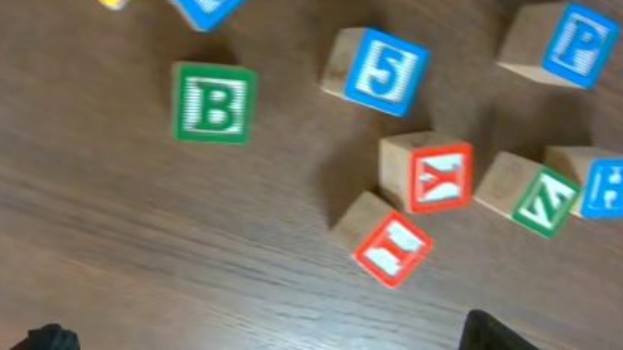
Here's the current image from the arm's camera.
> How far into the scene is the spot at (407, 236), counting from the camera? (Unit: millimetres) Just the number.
233
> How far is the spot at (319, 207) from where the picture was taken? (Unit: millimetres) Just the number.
250
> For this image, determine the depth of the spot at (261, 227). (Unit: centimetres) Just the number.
24.4
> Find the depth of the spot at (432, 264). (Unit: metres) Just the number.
0.279
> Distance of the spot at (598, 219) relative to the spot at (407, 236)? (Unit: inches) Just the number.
5.6
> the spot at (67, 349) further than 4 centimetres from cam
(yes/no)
Yes
